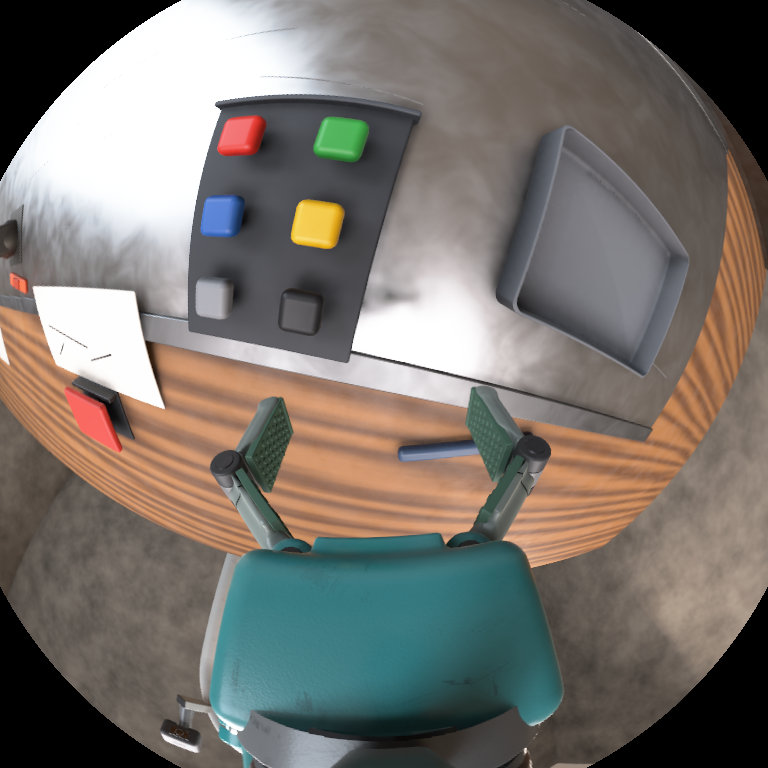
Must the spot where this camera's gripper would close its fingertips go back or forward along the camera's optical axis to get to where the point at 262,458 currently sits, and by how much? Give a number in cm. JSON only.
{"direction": "back", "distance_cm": 3.5}

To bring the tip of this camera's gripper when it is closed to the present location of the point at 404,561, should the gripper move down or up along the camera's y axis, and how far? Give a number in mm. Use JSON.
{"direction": "down", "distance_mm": 24}

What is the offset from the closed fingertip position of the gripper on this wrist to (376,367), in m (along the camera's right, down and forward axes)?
(-0.003, -0.027, 0.075)

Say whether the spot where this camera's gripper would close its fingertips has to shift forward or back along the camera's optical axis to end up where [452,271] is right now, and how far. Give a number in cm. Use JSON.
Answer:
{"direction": "forward", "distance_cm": 4.2}

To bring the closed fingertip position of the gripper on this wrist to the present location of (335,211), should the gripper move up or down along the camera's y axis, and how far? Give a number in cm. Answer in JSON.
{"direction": "up", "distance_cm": 11.5}

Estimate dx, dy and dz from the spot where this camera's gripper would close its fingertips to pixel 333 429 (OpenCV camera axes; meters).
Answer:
(-0.048, 0.032, 0.122)

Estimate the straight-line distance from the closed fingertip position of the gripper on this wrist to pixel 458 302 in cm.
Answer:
11.2

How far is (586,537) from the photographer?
53.4cm

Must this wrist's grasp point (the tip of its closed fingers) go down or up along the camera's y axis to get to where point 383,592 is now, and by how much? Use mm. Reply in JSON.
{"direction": "down", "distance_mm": 27}

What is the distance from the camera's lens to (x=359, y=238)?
0.16 meters

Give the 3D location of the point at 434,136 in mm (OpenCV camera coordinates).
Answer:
(36, -175, 123)

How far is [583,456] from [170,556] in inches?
92.67

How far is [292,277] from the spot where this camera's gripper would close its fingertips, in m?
0.11

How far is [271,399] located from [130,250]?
0.23m

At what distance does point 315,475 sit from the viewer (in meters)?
0.29

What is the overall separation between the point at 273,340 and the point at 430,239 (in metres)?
0.14

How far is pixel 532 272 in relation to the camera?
17.3cm

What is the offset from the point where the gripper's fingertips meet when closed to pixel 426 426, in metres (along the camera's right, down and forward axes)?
(0.046, 0.029, 0.124)

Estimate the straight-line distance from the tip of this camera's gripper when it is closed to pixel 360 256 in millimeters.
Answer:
106

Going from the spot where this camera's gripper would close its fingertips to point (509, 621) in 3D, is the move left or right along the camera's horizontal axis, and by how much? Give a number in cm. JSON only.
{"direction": "right", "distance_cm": 2.7}
